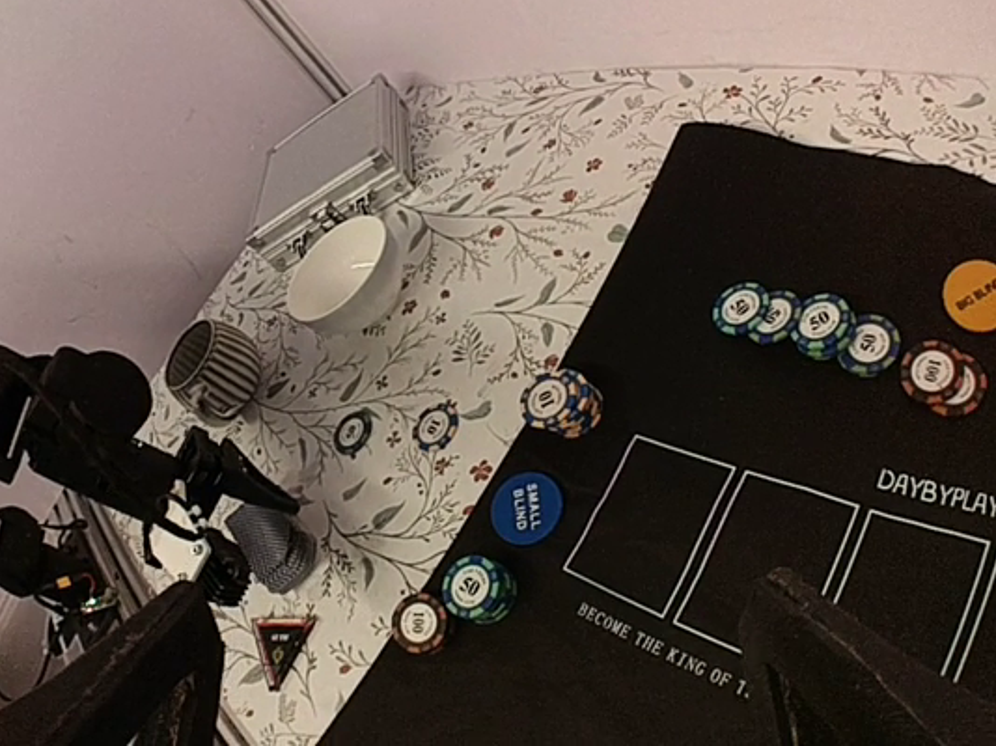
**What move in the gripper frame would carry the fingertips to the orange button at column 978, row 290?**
30.1cm to the right, 3.6cm down, 20.8cm forward

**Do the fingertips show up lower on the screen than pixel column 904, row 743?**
no

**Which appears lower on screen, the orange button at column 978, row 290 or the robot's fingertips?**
the robot's fingertips

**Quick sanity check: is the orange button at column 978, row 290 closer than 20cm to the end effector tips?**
no

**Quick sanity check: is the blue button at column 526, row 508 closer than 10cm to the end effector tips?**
no

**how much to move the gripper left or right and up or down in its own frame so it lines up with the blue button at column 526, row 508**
3.4cm to the right, 20.0cm down

